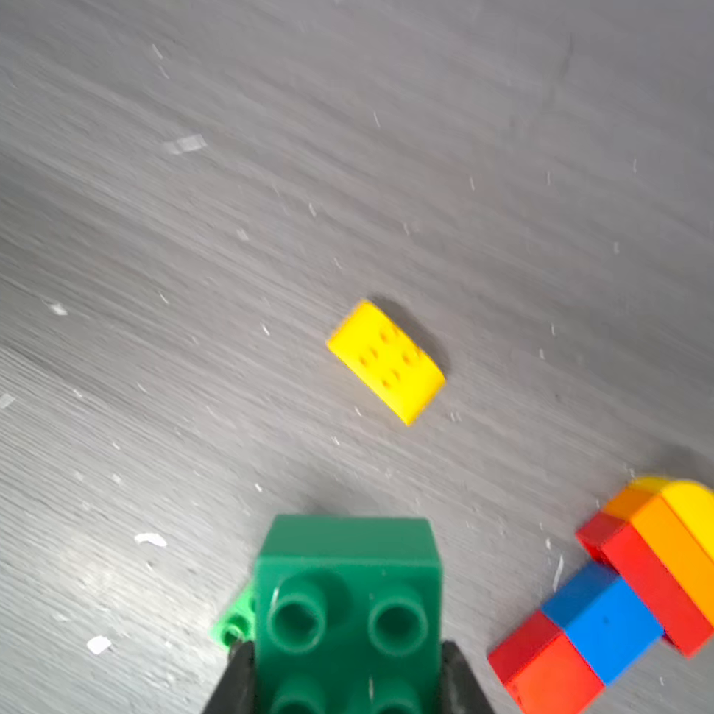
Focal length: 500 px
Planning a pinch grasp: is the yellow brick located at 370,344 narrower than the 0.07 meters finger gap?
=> Yes
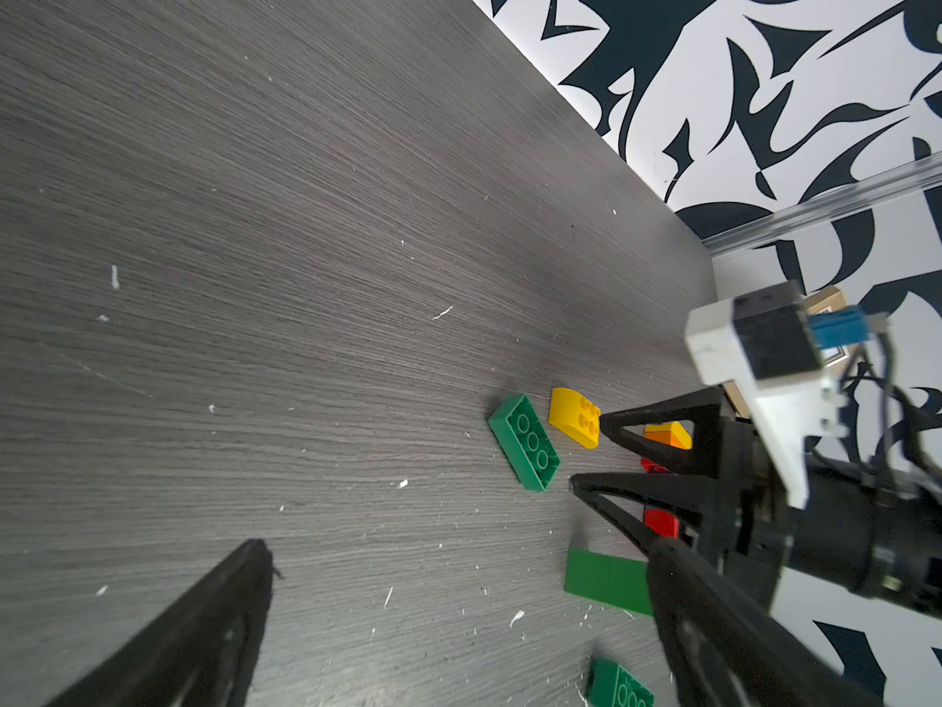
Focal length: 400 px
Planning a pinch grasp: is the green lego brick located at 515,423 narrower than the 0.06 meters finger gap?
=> Yes
